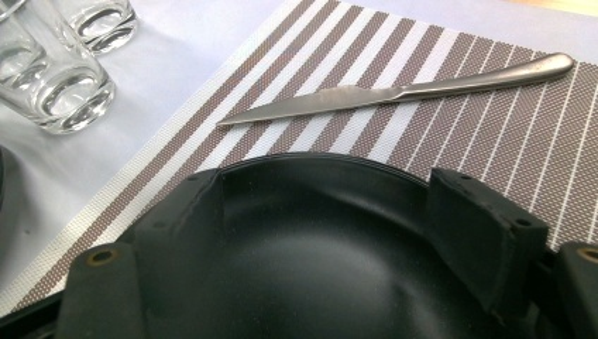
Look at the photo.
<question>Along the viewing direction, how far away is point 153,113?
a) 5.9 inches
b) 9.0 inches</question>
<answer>b</answer>
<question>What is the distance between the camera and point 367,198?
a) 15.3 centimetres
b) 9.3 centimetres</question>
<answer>a</answer>
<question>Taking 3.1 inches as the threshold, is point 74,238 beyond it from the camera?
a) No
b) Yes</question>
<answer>b</answer>
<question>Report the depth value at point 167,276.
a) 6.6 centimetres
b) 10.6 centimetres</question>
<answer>a</answer>
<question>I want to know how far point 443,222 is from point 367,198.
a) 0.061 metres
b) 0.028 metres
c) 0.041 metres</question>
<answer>a</answer>
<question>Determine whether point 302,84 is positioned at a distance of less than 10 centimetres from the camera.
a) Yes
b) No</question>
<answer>b</answer>
